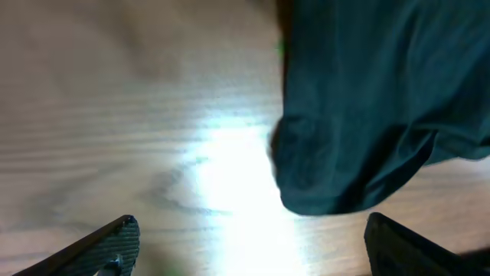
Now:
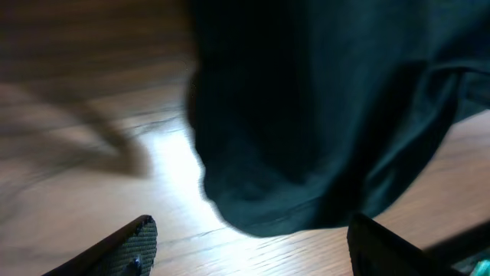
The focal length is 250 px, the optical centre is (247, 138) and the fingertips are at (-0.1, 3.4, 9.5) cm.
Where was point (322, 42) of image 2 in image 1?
[346, 110]
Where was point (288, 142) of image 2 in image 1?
[322, 160]
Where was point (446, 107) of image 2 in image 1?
[421, 152]
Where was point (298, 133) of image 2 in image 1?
[328, 155]
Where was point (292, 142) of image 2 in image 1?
[324, 160]
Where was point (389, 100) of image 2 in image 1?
[384, 144]
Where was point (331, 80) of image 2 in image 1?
[349, 130]
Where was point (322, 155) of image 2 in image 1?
[341, 170]
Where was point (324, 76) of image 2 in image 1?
[345, 127]
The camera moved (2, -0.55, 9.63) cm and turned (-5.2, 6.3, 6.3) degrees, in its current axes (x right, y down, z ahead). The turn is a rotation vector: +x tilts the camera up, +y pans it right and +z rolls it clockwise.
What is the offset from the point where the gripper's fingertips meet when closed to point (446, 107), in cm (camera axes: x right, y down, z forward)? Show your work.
Same point in image 1: (421, 152)
Lens distortion: small
Without the rotation = (421, 152) rotated by (5.2, -6.3, -6.3) degrees = (383, 113)
Shift in x = 383 - 446 = -63 px
Pixels from centre = 383 - 247 = 136 px
Depth = (focal length * move right - pixels from centre * move ahead) / shift = (250 * 2 - 136 * 9.63) / (-63) = (500 - 1309.68) / (-63) = -809.68 / (-63) = 12.9 cm
Right of the camera ≈ 10.5 cm
Down from the camera ≈ -1.6 cm
Offset = (right, down, depth) - fingertips = (10.5, -1.6, 12.9) - (-0.1, 3.4, 9.5) = (10.6, -5.0, 3.4) cm
Would closing now pinch that exact spot? no
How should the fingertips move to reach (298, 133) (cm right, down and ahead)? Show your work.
Same point in image 1: (328, 155)
Lens distortion: small
Without the rotation = (328, 155) rotated by (5.2, -6.3, -6.3) degrees = (299, 125)
Shift in y = 125 - 133 = -8 px, too small to triangulate
Depth by eye ≈ 11.2 cm
Right of the camera = (x - centre x) * depth / focal length = (298 - 247) * 11.2 / 250 = 2.3 cm
Down from the camera = (y - centre y) * depth / focal length = (133 - 138) * 11.2 / 250 = -0.2 cm
Offset = (right, down, depth) - fingertips = (2.3, -0.2, 11.2) - (-0.1, 3.4, 9.5) = (2.4, -3.6, 1.7) cm
Would closing now pinch that exact spot? no
